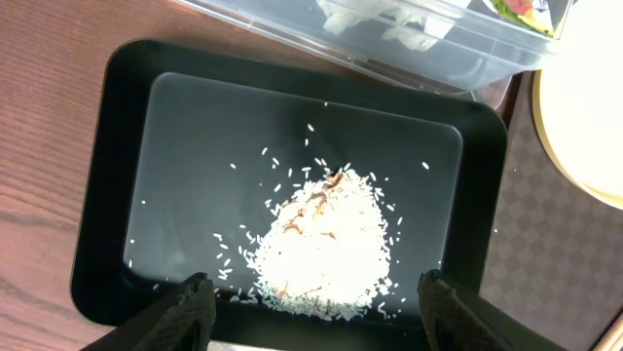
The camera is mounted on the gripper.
In this image, the black tray at (200,106) sits on the gripper's left.
The approach depth from the fingertips to the black tray at (200,106) is about 0.168 meters.
